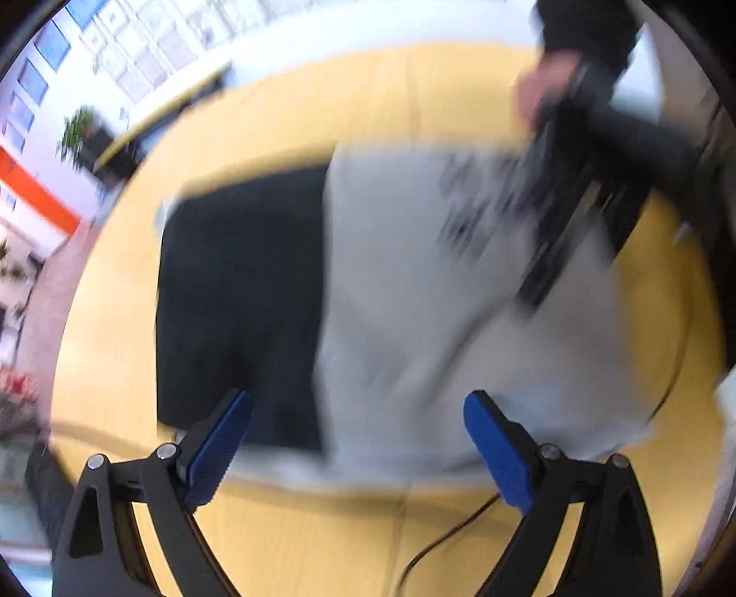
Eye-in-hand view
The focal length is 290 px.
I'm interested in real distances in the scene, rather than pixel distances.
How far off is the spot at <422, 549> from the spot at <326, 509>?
0.112 m

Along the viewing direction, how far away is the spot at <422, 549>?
0.199 m

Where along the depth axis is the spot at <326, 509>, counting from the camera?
0.239 m

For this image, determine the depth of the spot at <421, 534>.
0.207 m

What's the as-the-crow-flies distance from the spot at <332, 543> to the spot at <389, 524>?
0.071 m

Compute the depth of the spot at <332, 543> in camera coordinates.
0.221 m

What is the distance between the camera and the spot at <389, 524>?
0.219 m

